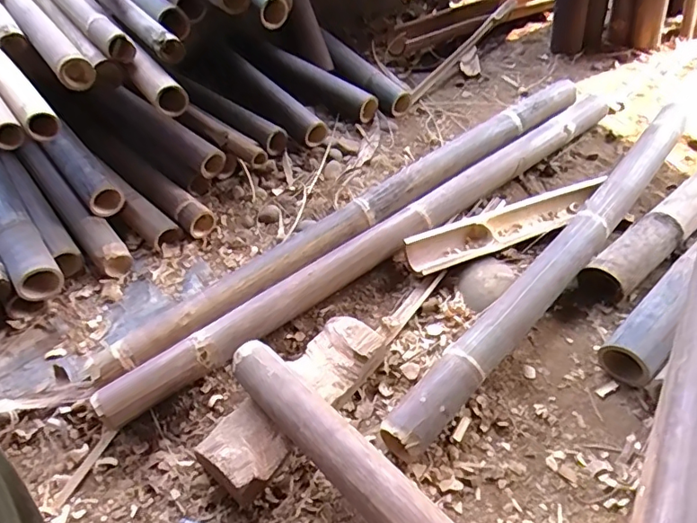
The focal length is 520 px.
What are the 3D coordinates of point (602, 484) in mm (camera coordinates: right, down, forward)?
(323, 284, 668)

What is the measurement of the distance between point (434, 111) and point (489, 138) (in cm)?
24.2

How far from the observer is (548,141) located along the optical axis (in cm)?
110.0

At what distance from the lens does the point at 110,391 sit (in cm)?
70.8

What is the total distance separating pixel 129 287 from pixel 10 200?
254 mm

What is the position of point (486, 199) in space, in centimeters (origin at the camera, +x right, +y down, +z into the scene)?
(27.7, -12.5, 105.5)

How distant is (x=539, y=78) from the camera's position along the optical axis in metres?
1.390

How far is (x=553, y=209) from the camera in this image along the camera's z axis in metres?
1.020

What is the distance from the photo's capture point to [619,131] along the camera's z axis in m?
1.208

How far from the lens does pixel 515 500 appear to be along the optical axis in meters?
0.665

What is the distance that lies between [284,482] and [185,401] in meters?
0.190

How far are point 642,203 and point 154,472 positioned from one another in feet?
3.224

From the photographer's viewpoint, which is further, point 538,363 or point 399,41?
point 399,41

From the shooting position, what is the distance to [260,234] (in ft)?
3.330

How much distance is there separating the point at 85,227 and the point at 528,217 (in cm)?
81.7

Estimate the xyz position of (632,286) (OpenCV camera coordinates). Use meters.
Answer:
(0.462, 0.040, 0.852)

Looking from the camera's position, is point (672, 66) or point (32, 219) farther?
point (672, 66)

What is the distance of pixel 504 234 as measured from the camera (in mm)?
963

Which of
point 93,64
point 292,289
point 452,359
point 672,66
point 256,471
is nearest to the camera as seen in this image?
point 256,471

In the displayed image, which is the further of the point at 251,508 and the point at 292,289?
the point at 292,289

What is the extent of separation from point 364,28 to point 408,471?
1.317 m

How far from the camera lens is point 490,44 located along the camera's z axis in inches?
58.99

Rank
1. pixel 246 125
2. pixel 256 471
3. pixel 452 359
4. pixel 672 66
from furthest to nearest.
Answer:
1. pixel 672 66
2. pixel 246 125
3. pixel 452 359
4. pixel 256 471
